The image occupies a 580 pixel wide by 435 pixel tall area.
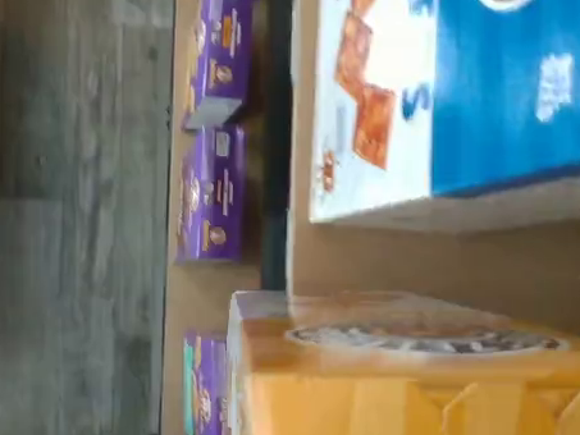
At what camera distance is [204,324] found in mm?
998

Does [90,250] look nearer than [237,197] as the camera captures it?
No

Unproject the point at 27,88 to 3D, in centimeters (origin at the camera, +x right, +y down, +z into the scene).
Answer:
(-35.3, -17.3, 103.0)

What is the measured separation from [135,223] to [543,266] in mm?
747

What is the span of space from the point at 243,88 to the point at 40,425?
527mm

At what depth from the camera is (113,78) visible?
1.06m

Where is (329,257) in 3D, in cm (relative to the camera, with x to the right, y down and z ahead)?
(1.9, 1.9, 36.0)

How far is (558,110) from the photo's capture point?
0.17m

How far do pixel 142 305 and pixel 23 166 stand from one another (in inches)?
9.60

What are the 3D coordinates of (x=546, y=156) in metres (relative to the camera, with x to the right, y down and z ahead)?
(0.056, -0.013, 0.172)

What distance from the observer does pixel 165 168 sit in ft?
3.51

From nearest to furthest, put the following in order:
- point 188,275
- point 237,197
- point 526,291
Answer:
point 526,291, point 237,197, point 188,275

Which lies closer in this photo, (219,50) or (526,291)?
(526,291)

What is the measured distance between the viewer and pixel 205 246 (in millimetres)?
797

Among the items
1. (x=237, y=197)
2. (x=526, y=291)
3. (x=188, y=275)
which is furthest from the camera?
(x=188, y=275)

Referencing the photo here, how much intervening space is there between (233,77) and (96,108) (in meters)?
0.31

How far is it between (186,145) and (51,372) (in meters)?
0.35

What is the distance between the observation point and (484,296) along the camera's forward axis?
0.38 m

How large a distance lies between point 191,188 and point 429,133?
649 mm

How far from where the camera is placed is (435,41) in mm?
232

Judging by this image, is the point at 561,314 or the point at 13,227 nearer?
the point at 561,314

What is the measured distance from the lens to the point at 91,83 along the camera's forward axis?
1.05m

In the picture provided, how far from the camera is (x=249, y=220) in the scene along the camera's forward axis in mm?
1024
